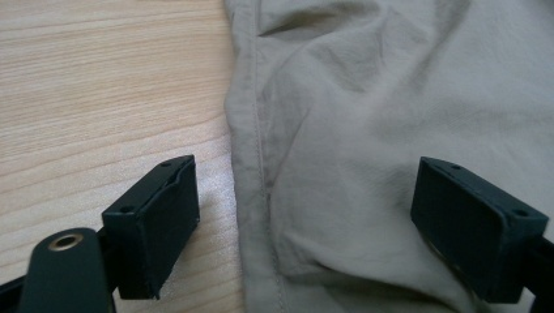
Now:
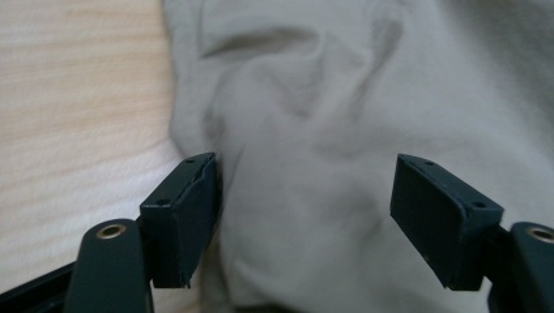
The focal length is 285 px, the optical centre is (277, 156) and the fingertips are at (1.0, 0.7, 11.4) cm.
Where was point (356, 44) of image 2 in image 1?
[418, 21]
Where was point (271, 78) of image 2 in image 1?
[328, 55]
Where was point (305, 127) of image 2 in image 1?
[361, 103]
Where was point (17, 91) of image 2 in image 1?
[91, 69]
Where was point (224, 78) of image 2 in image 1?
[281, 56]
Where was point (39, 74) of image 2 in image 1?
[110, 55]
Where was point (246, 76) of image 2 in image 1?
[303, 53]
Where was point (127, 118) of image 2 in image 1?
[190, 91]
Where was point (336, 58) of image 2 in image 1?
[397, 34]
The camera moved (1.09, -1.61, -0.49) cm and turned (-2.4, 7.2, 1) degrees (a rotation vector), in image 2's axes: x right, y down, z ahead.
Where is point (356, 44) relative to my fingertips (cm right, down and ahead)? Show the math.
In image 1: (418, 21)
Lens distortion: small
Without the rotation = (418, 21) rotated by (2.4, -7.2, -1) degrees = (376, 11)
Parallax in y = 11 - 44 = -33 px
Pixels from centre = 11 - 156 = -145 px
Depth = (focal length * move down - pixels from centre * move ahead) / parallax = (285 * (-1.61) - (-145) * (-0.49)) / (-33) = (-458.85 - 71.05) / (-33) = -529.9 / (-33) = 16.1 cm
Right of the camera = (x - centre x) * depth / focal length = (356 - 277) * 16.1 / 285 = 4.5 cm
Down from the camera = (y - centre y) * depth / focal length = (44 - 156) * 16.1 / 285 = -6.3 cm
Offset = (right, down, depth) - fingertips = (4.5, -6.3, 16.1) - (1.0, 0.7, 11.4) = (3.5, -7.0, 4.7) cm
Is that point where the fingertips would close? no
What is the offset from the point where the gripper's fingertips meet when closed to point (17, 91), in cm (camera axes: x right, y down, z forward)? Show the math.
In image 1: (91, 69)
Lens distortion: small
Without the rotation = (91, 69) rotated by (2.4, -7.2, -1) degrees = (30, 50)
Parallax in y = 50 - 91 = -41 px
Pixels from centre = 50 - 156 = -106 px
Depth = (focal length * move down - pixels from centre * move ahead) / parallax = (285 * (-1.61) - (-106) * (-0.49)) / (-41) = (-458.85 - 51.94) / (-41) = -510.79 / (-41) = 12.5 cm
Right of the camera = (x - centre x) * depth / focal length = (17 - 277) * 12.5 / 285 = -11.4 cm
Down from the camera = (y - centre y) * depth / focal length = (91 - 156) * 12.5 / 285 = -2.9 cm
Offset = (right, down, depth) - fingertips = (-11.4, -2.9, 12.5) - (1.0, 0.7, 11.4) = (-12.4, -3.6, 1.1) cm
Is that point where the fingertips would close? no
